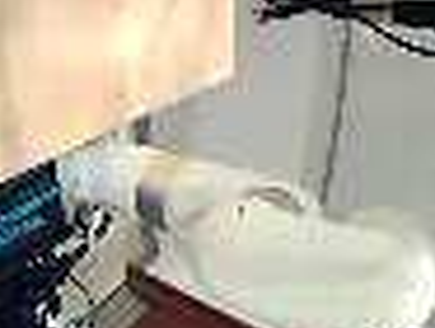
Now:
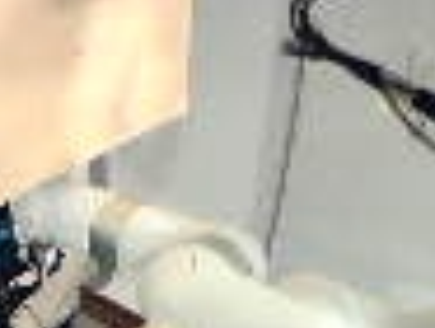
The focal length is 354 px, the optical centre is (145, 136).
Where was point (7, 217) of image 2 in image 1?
[52, 179]
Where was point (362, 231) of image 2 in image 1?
[417, 202]
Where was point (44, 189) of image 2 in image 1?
[89, 150]
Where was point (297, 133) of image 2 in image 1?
[347, 100]
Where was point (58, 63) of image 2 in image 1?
[94, 24]
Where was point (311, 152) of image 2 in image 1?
[362, 119]
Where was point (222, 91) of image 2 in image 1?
[267, 60]
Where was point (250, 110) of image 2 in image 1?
[297, 78]
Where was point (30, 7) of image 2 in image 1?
out of view
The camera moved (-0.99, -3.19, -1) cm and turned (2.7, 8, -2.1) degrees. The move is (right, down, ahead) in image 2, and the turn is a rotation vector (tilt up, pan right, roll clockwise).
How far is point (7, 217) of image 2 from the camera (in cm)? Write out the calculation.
In image 1: (52, 179)
Lens distortion: too large to triangulate
Depth by eye ~ 45.9 cm
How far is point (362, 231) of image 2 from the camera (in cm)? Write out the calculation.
In image 1: (417, 202)
Lens distortion: too large to triangulate
Depth by eye ~ 104.3 cm
